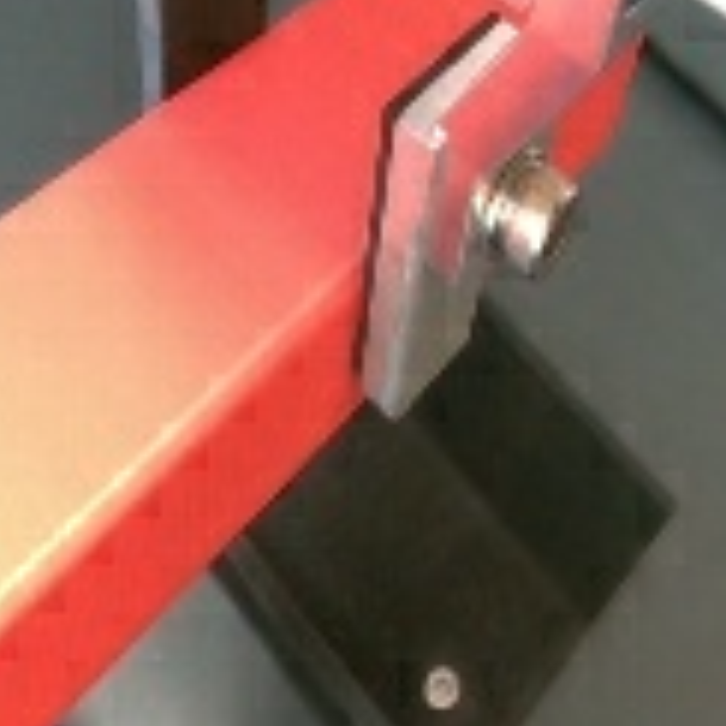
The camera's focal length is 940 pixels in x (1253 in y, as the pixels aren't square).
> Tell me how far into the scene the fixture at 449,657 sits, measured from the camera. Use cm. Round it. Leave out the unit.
30
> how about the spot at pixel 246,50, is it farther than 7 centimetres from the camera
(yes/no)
Yes.
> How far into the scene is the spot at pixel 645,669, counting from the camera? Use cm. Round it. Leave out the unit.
31
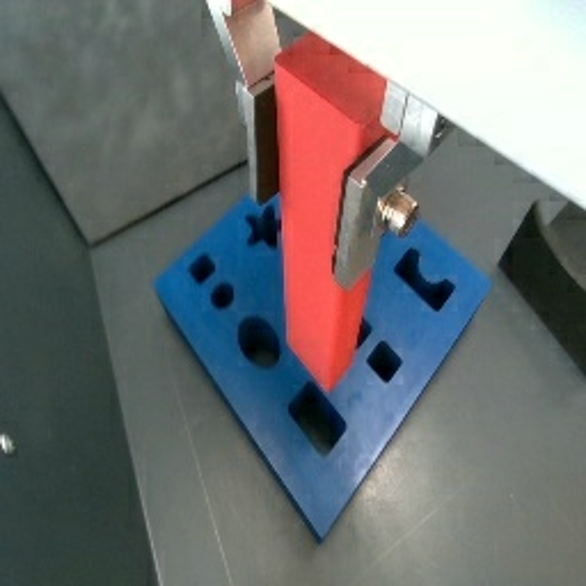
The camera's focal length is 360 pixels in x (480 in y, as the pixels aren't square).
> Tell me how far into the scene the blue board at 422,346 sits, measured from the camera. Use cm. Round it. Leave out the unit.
31
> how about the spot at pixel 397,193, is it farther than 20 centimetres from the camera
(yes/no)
No.
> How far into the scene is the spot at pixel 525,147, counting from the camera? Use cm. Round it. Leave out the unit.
7
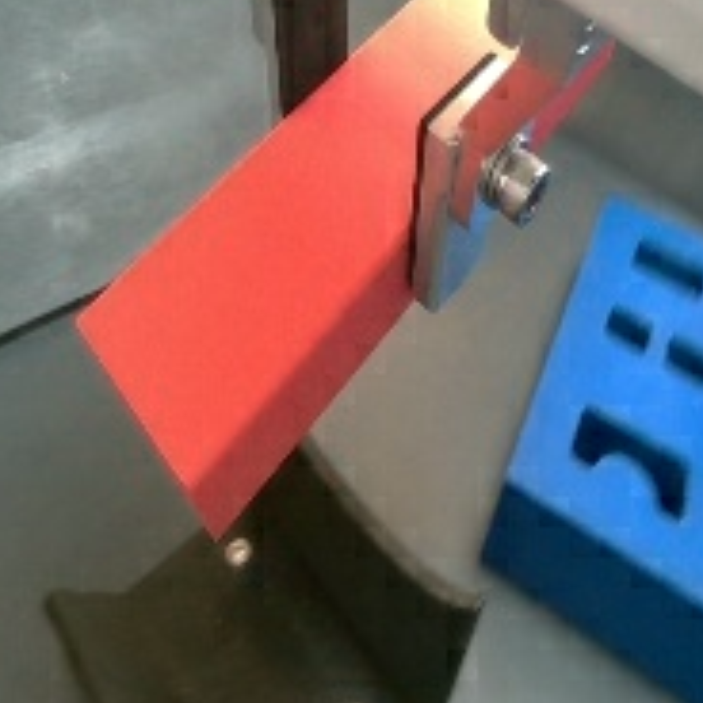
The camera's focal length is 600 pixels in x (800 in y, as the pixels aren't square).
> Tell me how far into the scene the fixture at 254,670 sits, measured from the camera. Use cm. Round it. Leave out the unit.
25
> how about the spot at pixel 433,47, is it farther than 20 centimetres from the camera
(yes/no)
No.
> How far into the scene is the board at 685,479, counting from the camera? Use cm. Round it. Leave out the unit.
28
